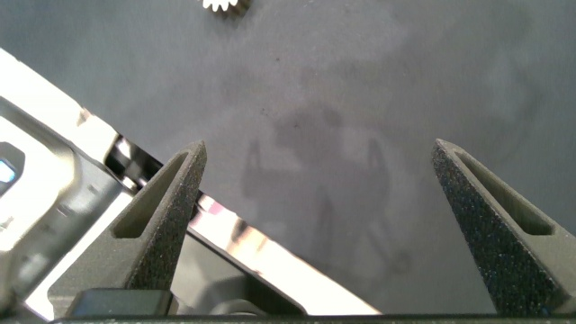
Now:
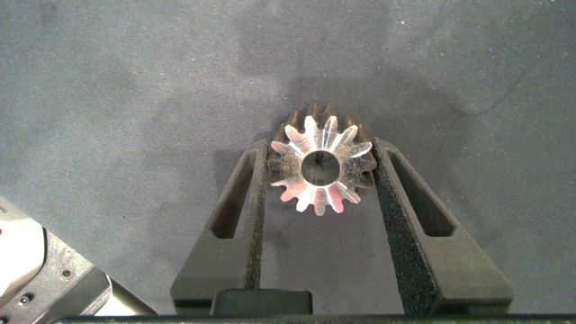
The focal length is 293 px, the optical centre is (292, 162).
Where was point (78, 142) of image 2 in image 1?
[100, 34]
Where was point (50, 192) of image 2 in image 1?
[85, 74]
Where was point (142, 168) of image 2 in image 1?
[136, 40]
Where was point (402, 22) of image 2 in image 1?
out of view
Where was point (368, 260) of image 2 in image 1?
[277, 64]
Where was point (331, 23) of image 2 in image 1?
out of view
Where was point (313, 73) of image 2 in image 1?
out of view
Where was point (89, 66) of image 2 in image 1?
out of view
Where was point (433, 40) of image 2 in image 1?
out of view
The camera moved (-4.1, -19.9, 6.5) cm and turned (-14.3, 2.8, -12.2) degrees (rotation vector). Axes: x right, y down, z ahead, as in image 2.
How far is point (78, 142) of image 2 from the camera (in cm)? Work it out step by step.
Same point in image 1: (100, 34)
Lens distortion: small
Corrected for the turn = (100, 34) rotated by (14.3, -2.8, 12.2) degrees = (88, -125)
Disparity in y = -125 − 142 = -267 px
Pixels from centre = -125 − 162 = -287 px
Depth = (focal length × move down − pixels from centre × move ahead) / disparity = (293 × (-19.9) − (-287) × 6.5) / (-267) = (-5830.7 − (-1865.5)) / (-267) = -3965.2 / (-267) = 14.9 cm
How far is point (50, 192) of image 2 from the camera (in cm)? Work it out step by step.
Same point in image 1: (85, 74)
Lens distortion: small
Corrected for the turn = (85, 74) rotated by (14.3, -2.8, 12.2) degrees = (67, -74)
Disparity in y = -74 − 192 = -266 px
Pixels from centre = -74 − 162 = -236 px
Depth = (focal length × move down − pixels from centre × move ahead) / disparity = (293 × (-19.9) − (-236) × 6.5) / (-266) = (-5830.7 − (-1534)) / (-266) = -4296.7 / (-266) = 16.2 cm
